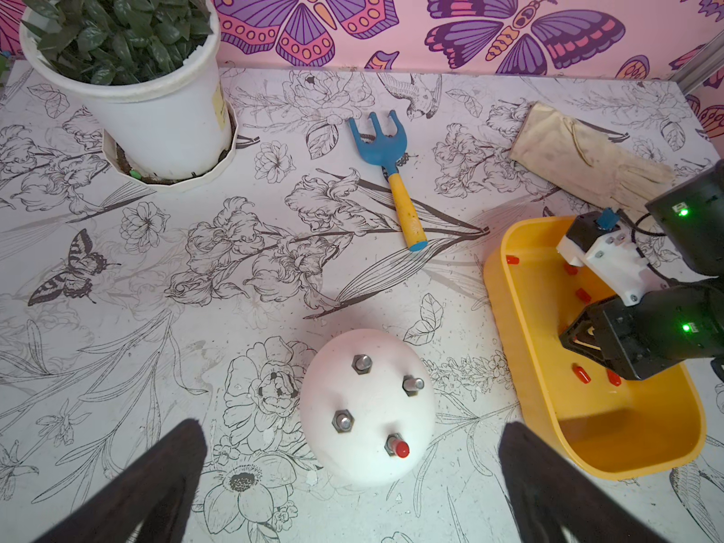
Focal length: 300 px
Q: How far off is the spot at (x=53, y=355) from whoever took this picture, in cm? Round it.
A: It's roughly 30 centimeters from the lens.
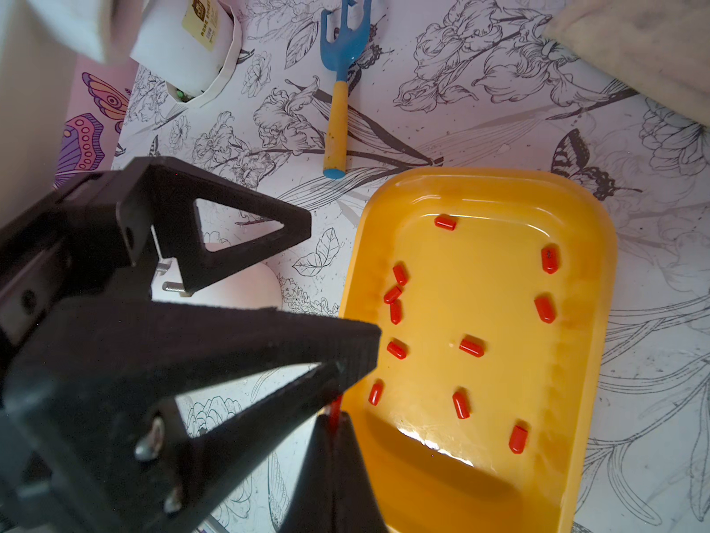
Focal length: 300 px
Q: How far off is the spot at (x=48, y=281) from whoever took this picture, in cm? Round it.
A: It's roughly 7 centimeters from the lens.
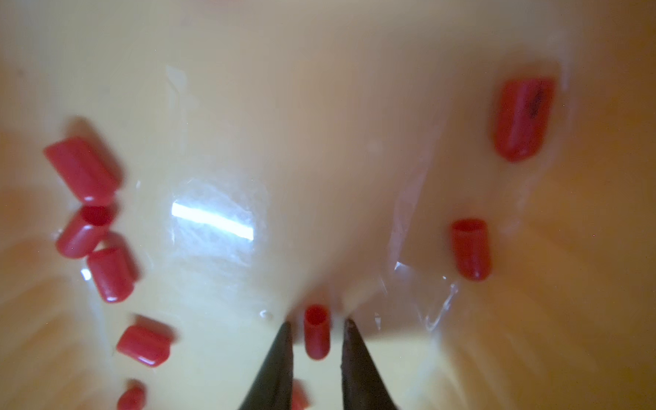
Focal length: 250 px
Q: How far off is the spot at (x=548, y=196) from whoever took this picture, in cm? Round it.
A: It's roughly 7 centimeters from the lens.
